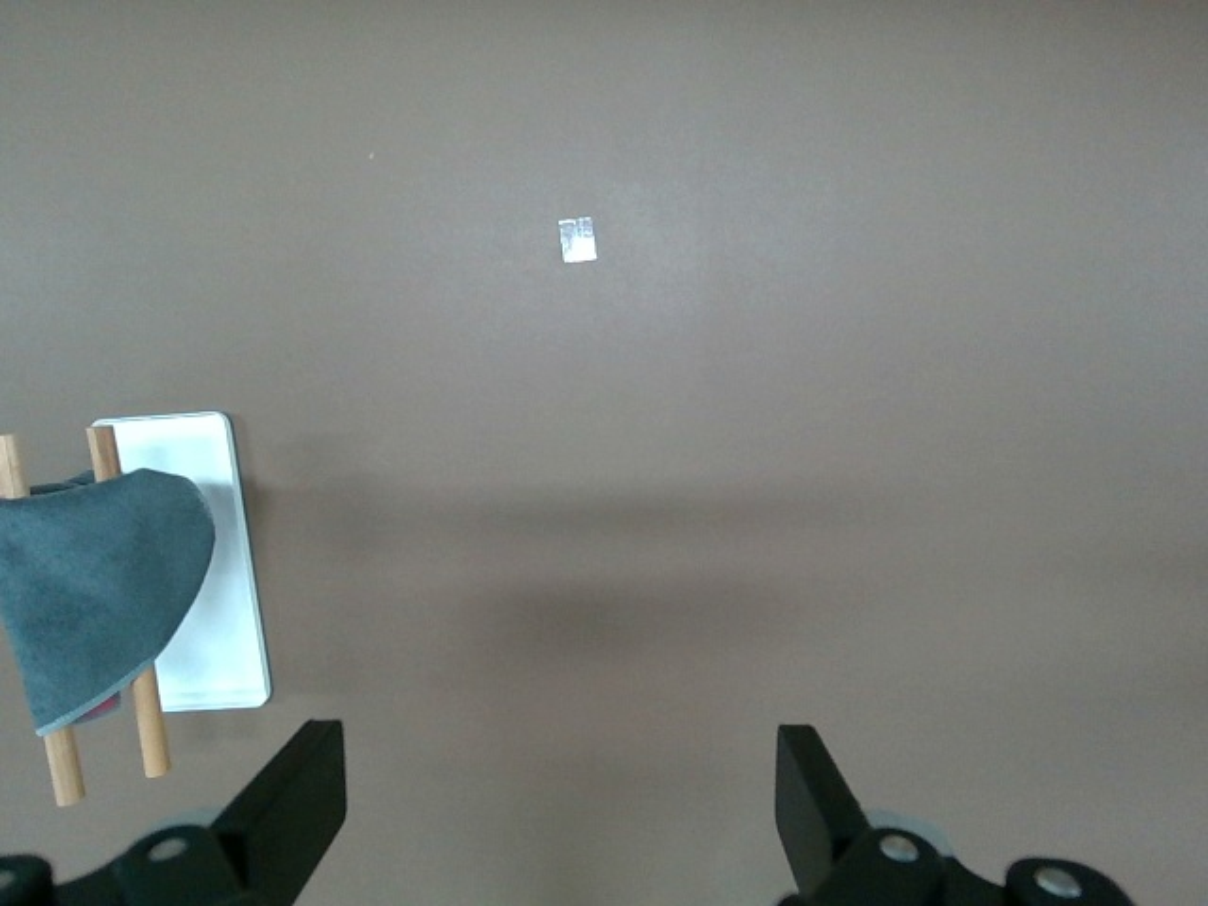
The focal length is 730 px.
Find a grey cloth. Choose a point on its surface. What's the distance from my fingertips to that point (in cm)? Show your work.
Where the fingertips would meet: at (564, 737), depth: about 16.4 cm
Grey cloth: at (106, 557), depth: about 45.0 cm
Ahead = object depth - fingertip depth = 45.0 - 16.4 = 28.6 cm
Right of the fingertips: about -30.2 cm
Down from the fingertips: about -0.2 cm
Total distance = sqrt(ahead^2 + right^2 + down^2) = sqrt(28.6^2 + (-30.2)^2 + (-0.2)^2) = 41.6 cm
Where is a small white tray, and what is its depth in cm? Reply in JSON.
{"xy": [212, 669], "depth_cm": 59.8}
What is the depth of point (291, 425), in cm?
56.6
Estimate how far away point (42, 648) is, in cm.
40.8
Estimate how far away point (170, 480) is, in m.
0.50
